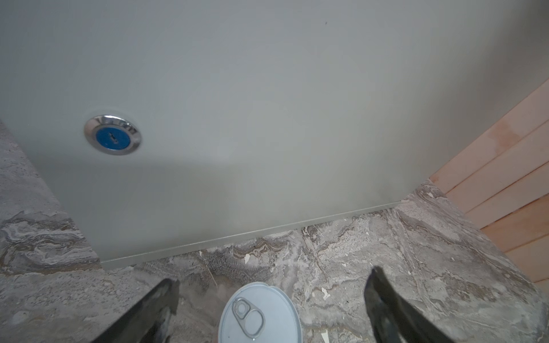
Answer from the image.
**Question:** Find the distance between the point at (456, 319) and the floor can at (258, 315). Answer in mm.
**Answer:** ~347 mm

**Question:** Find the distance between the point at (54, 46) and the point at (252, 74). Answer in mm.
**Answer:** ~88 mm

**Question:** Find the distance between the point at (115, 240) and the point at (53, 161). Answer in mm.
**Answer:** ~99 mm

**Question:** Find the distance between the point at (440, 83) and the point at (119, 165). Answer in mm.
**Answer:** ~281 mm

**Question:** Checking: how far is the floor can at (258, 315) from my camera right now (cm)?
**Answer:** ~17.7 cm

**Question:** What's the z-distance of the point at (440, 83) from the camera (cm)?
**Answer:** ~18.4 cm

